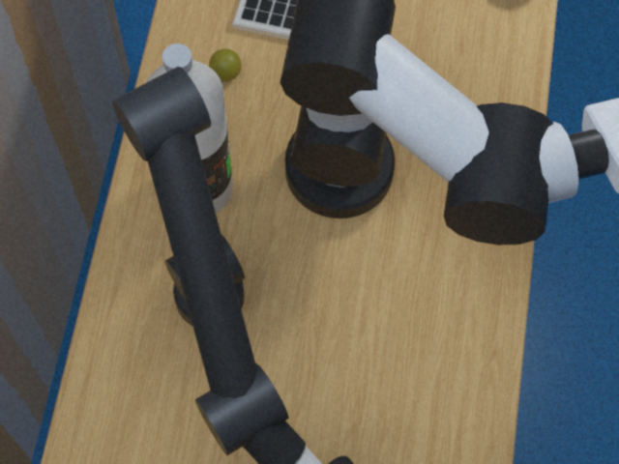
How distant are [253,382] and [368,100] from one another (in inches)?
12.42

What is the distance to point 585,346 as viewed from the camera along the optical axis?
7.739 feet

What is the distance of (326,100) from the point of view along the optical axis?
130.8 centimetres

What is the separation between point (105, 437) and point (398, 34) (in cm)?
65.6

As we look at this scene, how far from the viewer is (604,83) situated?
2.591 metres

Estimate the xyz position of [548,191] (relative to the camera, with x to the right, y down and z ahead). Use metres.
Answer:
(0.246, -0.041, 1.278)

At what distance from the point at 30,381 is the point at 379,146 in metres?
0.998

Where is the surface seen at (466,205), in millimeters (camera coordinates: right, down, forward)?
(158, -27, 1251)

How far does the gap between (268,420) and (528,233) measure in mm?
335

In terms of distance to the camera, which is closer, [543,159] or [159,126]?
[159,126]

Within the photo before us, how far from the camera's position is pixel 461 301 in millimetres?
1512

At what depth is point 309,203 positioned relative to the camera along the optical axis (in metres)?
1.537

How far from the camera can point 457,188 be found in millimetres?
1265

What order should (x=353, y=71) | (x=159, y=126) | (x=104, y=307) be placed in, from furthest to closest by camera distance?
(x=104, y=307), (x=353, y=71), (x=159, y=126)

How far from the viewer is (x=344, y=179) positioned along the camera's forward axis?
1472 mm

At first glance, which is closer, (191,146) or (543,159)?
(191,146)

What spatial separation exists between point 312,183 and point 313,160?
9.6 cm

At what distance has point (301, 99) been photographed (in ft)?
4.315

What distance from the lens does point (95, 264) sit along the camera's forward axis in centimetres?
152.7

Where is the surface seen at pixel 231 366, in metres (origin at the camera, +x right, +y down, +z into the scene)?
(-0.074, 0.128, 1.179)

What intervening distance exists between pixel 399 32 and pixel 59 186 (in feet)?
2.529

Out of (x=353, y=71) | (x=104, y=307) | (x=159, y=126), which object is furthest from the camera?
(x=104, y=307)
